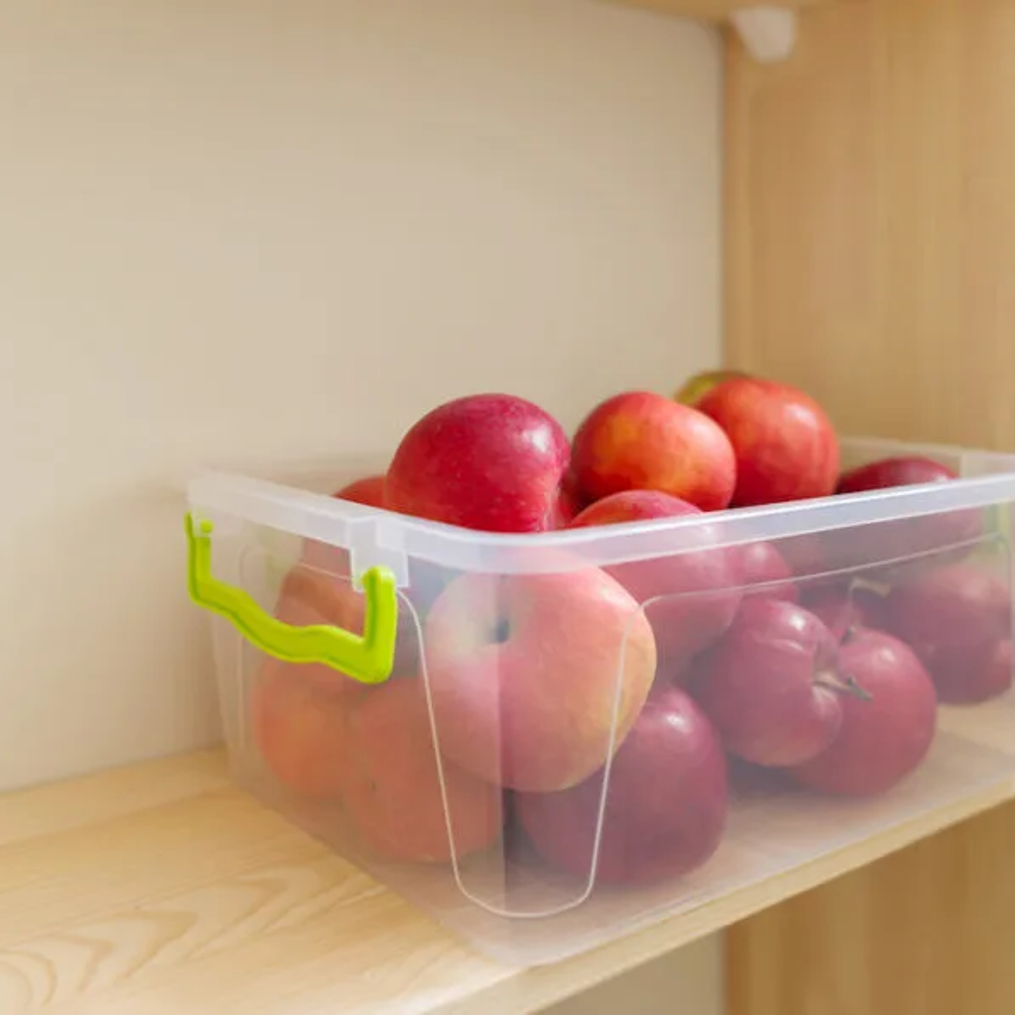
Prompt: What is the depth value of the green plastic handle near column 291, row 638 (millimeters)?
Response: around 728 millimeters

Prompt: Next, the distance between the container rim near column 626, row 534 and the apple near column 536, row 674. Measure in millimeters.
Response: around 58 millimeters

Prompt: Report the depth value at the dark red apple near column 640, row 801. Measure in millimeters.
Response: around 695 millimeters

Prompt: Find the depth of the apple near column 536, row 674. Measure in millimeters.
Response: around 673 millimeters

